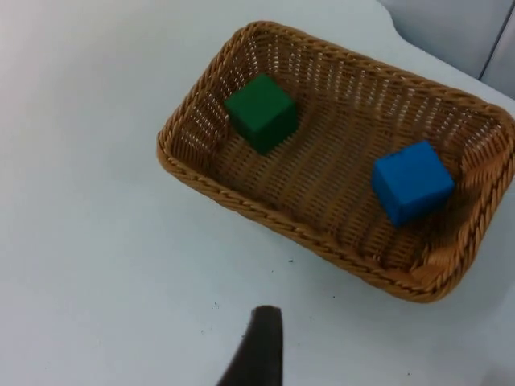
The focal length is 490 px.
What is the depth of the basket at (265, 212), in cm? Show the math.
Real size ~ 29.5 cm
Opposite edges: (203, 73), (492, 218)
Size in the image = sqrt((492 - 203)**2 + (218 - 73)**2) = 323 px
Depth = focal length * real size / size in the image = 490 * 29.5 / 323 = 44.8 cm
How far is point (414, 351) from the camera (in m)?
0.426
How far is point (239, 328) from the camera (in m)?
0.452
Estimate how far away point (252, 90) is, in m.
0.476
